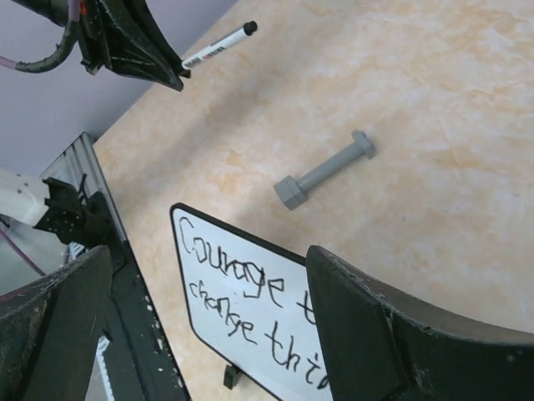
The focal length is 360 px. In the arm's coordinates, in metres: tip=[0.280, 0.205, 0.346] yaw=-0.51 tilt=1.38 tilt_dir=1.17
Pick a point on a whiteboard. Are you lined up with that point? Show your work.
Whiteboard: at (244, 277)
Where the gripper would land, going straight down: (357, 341)
Error right in the picture ≈ -0.072 m
Error up in the picture ≈ 0.048 m
Picture right, in the arm's axes = (cos(yaw), sin(yaw)) = (cos(-0.51), sin(-0.51)) = (0.873, -0.488)
Picture up, in the arm's axes = (-sin(yaw), cos(yaw)) = (0.488, 0.873)
Move = error right · picture right + error up · picture up = -0.072 · (0.873, -0.488) + 0.048 · (0.488, 0.873) = (-0.039, 0.077) m
New position = tip + move = (0.280, 0.205) + (-0.039, 0.077) = (0.241, 0.282) m
Distance to move = √((-0.039)² + 0.077²) = 0.086 m
Lined up (within 0.02 m)? 0.086 ≥ 0.02, so no
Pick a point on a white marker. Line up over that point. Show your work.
White marker: at (213, 46)
Where the gripper would land, going straight down: (357, 341)
Error right in the picture ≈ -0.044 m
Error up in the picture ≈ 0.231 m
Picture right, in the arm's axes = (cos(yaw), sin(yaw)) = (cos(-0.51), sin(-0.51)) = (0.873, -0.488)
Picture up, in the arm's axes = (-sin(yaw), cos(yaw)) = (0.488, 0.873)
Move = error right · picture right + error up · picture up = -0.044 · (0.873, -0.488) + 0.231 · (0.488, 0.873) = (0.074, 0.223) m
New position = tip + move = (0.280, 0.205) + (0.074, 0.223) = (0.354, 0.428) m
Distance to move = √(0.074² + 0.223²) = 0.235 m
Lined up before the move (within 0.02 m)? 0.235 ≥ 0.02, so no
